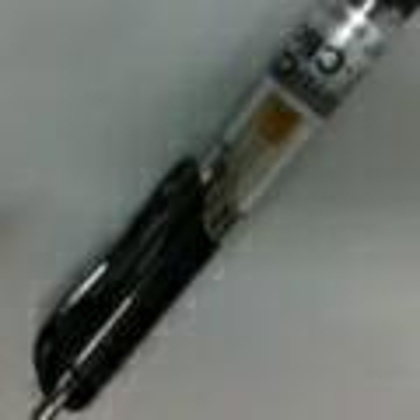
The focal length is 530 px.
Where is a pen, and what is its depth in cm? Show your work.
Pixel: (96, 327)
Opposite edges: (175, 166), (239, 220)
Size in the image = sqrt((239 - 175)^2 + (220 - 166)^2) = 84 px
True size: about 1.4 cm
Depth = focal length * true size / size in the image = 530 * 1.4 / 84 = 8.8 cm
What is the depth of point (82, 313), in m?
0.094
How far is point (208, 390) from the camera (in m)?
0.109
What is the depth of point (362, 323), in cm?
10.3
